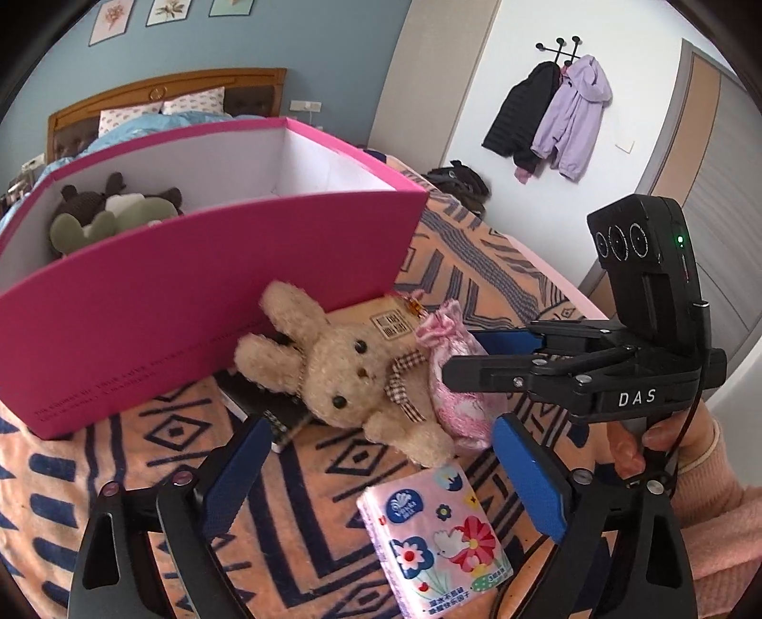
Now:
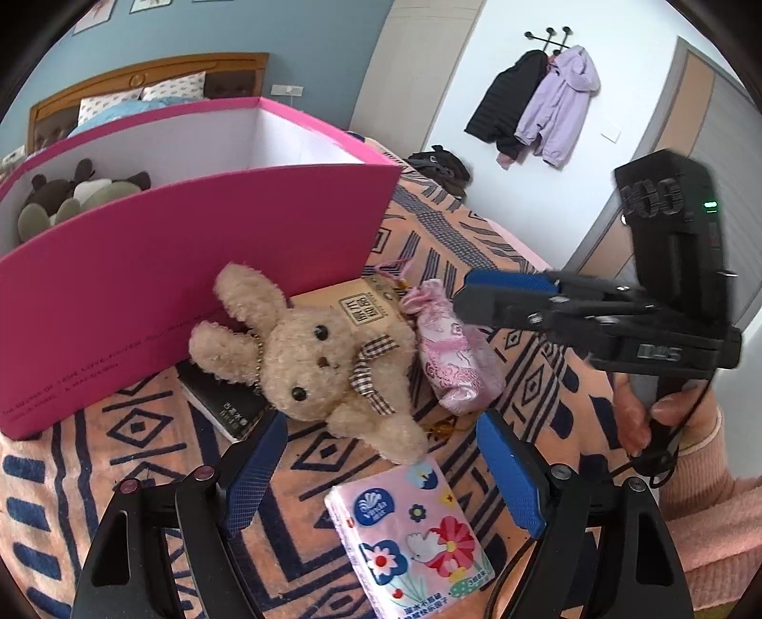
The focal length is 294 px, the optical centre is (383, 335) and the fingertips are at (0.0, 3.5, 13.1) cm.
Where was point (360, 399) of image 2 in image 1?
[393, 408]
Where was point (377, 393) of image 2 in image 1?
[410, 402]
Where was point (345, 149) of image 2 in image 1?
[375, 174]
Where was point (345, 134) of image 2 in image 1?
[370, 156]
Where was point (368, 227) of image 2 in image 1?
[398, 249]
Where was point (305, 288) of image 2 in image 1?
[339, 305]
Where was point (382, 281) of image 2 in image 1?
[410, 298]
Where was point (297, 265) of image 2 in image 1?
[331, 283]
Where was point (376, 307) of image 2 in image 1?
[405, 323]
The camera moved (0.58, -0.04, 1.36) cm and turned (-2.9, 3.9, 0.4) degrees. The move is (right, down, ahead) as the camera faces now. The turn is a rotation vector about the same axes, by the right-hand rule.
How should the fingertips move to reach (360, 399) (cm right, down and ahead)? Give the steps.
In image 1: (393, 408)
Lens distortion: too large to triangulate
Depth ≈ 13.1 cm
Right of the camera = (x - centre x) · depth / focal length = (360 - 383) · 13.1 / 294 = -1.0 cm
Down from the camera = (y - centre y) · depth / focal length = (399 - 335) · 13.1 / 294 = 2.9 cm
Offset = (right, down, depth) - fingertips = (-1.0, 2.9, 13.1) - (0.0, 3.5, 13.1) = (-1.0, -0.6, 0.0) cm
Would the fingertips close on that exact spot? yes
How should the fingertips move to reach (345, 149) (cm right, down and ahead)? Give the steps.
In image 1: (375, 174)
Lens distortion: too large to triangulate
Depth ≈ 17.6 cm
Right of the camera ≈ -2.7 cm
Down from the camera ≈ -13.1 cm
Offset = (right, down, depth) - fingertips = (-2.7, -13.1, 17.6) - (0.0, 3.5, 13.1) = (-2.7, -16.6, 4.5) cm
Would the fingertips close on that exact spot? no
